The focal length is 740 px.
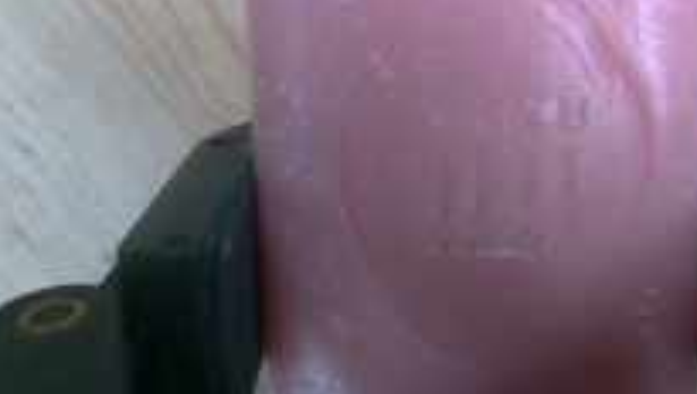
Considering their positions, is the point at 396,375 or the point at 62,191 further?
the point at 62,191

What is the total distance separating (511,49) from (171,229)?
0.036 m

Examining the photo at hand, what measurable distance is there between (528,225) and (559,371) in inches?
0.67

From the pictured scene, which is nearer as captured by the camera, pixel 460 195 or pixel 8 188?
pixel 460 195

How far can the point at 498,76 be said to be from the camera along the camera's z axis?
6.8 centimetres

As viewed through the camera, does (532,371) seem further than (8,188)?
No

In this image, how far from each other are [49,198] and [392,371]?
100 mm

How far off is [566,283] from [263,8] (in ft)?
0.133

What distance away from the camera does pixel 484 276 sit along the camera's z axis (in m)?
0.075

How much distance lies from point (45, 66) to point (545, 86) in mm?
109

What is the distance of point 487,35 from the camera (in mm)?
67

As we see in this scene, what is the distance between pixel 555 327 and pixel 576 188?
15 millimetres

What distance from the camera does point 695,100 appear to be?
6.8 cm

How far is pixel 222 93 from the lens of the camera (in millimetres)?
145

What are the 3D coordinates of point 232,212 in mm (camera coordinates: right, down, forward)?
(-11, 1, 75)

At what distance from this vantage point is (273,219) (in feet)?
0.254

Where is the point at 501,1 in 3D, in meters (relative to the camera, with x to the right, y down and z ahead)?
(0.014, -0.018, 0.066)

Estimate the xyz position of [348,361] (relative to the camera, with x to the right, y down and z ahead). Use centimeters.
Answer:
(0.0, 1.7, 8.0)

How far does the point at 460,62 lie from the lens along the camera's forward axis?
0.224 feet

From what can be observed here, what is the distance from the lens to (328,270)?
77 millimetres

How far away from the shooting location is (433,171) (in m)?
0.072
